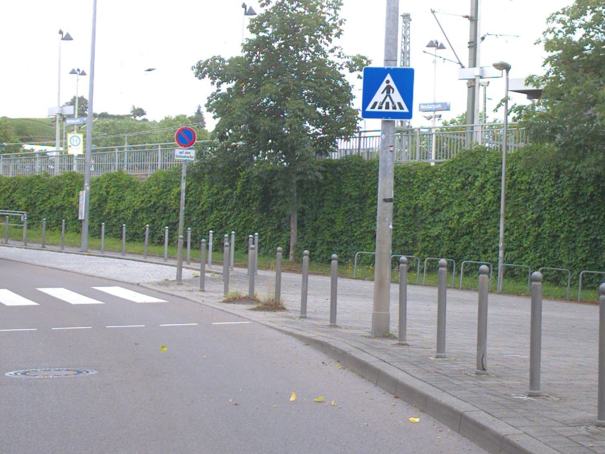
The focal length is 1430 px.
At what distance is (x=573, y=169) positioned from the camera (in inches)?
1600

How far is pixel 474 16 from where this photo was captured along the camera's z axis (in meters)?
54.1

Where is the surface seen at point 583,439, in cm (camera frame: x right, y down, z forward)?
(173, 130, 877)

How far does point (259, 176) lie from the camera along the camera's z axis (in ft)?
159

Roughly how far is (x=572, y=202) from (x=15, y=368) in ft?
93.0

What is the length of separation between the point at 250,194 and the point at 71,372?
116ft

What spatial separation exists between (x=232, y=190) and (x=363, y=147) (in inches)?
214

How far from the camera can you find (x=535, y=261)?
135 feet

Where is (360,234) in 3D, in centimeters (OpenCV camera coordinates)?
(183, 24, 4548)

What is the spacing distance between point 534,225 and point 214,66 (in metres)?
11.0

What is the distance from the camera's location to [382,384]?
1257cm

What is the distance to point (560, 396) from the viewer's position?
35.4 feet

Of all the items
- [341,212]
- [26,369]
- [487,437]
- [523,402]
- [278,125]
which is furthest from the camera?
[341,212]

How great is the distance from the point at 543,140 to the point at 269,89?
11.0 m

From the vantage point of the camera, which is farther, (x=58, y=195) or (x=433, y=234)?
(x=58, y=195)

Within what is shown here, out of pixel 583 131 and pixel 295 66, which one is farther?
pixel 295 66

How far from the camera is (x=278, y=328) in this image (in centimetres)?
1805

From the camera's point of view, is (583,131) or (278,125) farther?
(278,125)

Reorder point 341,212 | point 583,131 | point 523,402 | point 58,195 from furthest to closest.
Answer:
point 58,195 > point 341,212 > point 583,131 > point 523,402

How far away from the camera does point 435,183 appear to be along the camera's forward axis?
1719 inches

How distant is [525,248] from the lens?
41.5 metres

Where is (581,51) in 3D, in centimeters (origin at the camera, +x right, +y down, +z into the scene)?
(701, -436, 3582)

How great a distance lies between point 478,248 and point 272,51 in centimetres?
943
